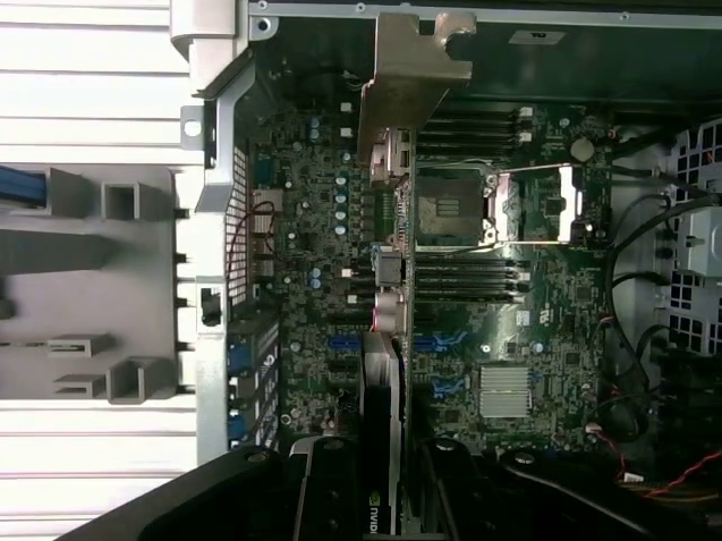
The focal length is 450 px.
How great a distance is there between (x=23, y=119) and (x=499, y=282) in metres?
0.440

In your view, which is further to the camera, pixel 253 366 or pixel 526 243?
pixel 526 243

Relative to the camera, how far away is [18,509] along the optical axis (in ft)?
1.317

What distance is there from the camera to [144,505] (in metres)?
0.079

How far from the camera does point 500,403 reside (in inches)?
15.13

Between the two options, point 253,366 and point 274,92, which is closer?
point 253,366

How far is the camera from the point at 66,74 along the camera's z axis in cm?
38.9

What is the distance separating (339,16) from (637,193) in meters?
0.311

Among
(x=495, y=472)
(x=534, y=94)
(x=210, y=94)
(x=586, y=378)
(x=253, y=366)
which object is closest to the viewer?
(x=495, y=472)

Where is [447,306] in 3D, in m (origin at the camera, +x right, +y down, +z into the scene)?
(0.074, 0.031, 0.384)

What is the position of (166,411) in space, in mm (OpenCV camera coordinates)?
(-177, 128, 401)

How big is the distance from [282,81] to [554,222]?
0.819ft

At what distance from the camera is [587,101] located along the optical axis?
1.225ft

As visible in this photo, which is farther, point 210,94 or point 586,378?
point 586,378

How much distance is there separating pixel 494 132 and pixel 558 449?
0.930ft

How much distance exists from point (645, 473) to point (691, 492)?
1.37 inches

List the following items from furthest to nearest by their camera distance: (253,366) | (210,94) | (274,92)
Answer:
(274,92), (253,366), (210,94)

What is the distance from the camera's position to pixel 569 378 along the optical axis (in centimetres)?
39.0

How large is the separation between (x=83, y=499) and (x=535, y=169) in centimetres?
50.0

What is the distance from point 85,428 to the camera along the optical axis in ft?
1.311

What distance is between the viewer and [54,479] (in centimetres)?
40.1

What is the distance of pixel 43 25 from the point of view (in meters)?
0.387

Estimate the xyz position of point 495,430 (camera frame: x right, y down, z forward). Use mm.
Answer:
(119, 141, 390)
